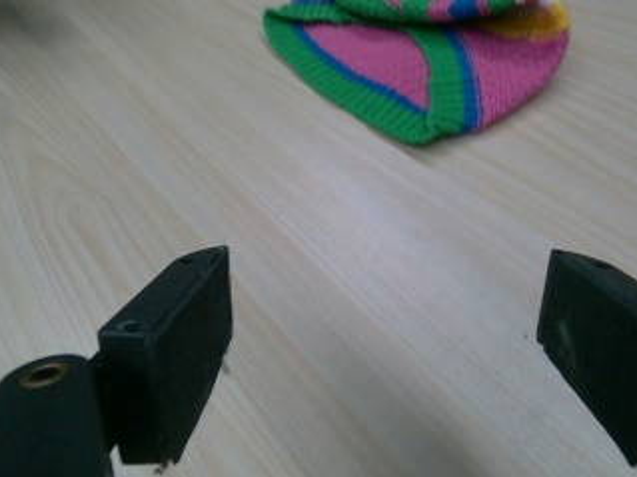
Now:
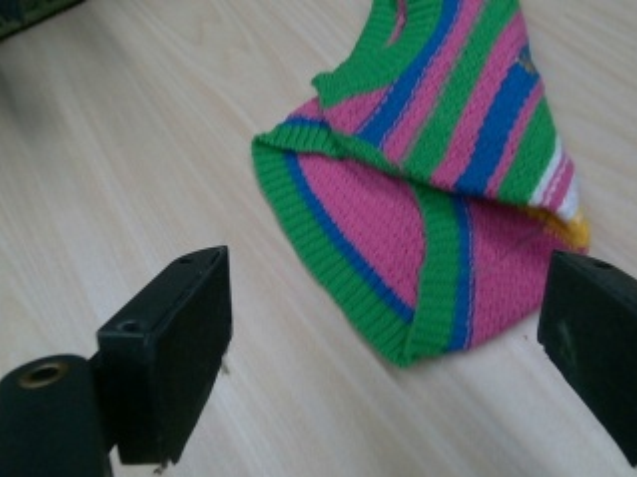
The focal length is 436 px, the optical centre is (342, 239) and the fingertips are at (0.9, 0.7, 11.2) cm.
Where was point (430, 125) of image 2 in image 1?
out of view
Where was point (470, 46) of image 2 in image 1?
out of view
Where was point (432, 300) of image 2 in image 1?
[443, 95]
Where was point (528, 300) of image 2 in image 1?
[526, 84]
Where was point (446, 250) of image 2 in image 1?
[448, 66]
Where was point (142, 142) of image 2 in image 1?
[155, 35]
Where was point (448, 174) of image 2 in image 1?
[442, 3]
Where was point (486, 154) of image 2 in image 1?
out of view
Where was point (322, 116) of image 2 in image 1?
out of view
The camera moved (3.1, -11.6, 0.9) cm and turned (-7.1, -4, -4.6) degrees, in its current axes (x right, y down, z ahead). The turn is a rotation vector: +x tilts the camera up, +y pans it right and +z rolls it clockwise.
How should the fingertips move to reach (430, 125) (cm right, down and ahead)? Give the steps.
Same point in image 1: out of view, so can't triangulate
Estimated depth: about 21.4 cm
Right of the camera = (x - centre x) * depth / focal length = (430 - 342) * 21.4 / 436 = 4.3 cm
Down from the camera = (y - centre y) * depth / focal length = (125 - 239) * 21.4 / 436 = -5.6 cm
Offset = (right, down, depth) - fingertips = (4.3, -5.6, 21.4) - (0.9, 0.7, 11.2) = (3.4, -6.3, 10.2) cm
Between the fingers? no
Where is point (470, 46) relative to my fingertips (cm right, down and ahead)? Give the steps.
Same point in image 1: out of view, so can't triangulate
Estimated depth: about 21.8 cm
Right of the camera = (x - centre x) * depth / focal length = (470 - 342) * 21.8 / 436 = 6.4 cm
Down from the camera = (y - centre y) * depth / focal length = (46 - 239) * 21.8 / 436 = -9.7 cm
Offset = (right, down, depth) - fingertips = (6.4, -9.7, 21.8) - (0.9, 0.7, 11.2) = (5.5, -10.4, 10.6) cm
Between the fingers? no
